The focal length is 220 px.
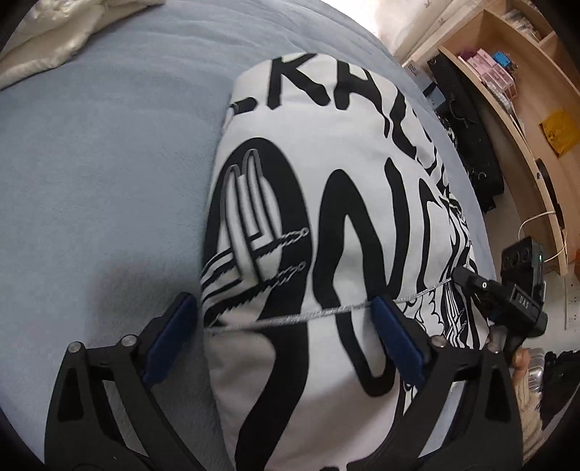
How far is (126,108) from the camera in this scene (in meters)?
0.144

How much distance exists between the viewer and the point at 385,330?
0.326ft

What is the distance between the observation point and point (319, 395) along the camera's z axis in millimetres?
89

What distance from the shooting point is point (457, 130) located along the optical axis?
85.3cm

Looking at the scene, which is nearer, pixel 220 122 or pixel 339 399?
pixel 339 399

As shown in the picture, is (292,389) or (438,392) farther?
(292,389)

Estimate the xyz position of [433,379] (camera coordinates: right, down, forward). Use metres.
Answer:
(0.047, 0.047, 0.048)

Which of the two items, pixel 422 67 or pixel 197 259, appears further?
pixel 422 67

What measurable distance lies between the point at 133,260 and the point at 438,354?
0.167 metres

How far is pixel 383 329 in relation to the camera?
10.2cm

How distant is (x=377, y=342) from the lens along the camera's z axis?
109 mm

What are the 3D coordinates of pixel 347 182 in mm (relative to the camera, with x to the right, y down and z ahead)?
(35, -28, 121)

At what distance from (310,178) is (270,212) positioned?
2.8cm

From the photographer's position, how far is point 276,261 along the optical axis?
0.103 m

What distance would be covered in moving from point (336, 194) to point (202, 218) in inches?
3.58

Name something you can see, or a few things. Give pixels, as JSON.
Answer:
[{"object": "grey-blue bed", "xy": [91, 181]}, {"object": "folded cream puffer jacket", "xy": [62, 40]}]

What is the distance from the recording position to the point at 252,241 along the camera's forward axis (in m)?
0.107

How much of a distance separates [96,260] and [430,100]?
62.08 inches
